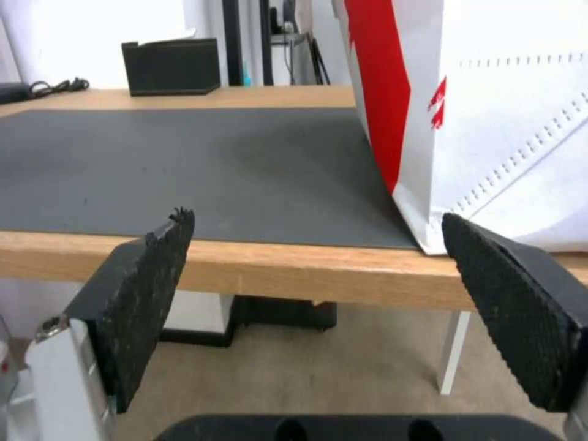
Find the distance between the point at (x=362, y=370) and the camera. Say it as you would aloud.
one hundred eight centimetres
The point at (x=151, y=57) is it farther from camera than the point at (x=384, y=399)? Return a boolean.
false
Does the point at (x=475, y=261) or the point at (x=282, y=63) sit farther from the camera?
the point at (x=282, y=63)
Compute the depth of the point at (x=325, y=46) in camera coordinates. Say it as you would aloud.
two hundred eighty-three centimetres
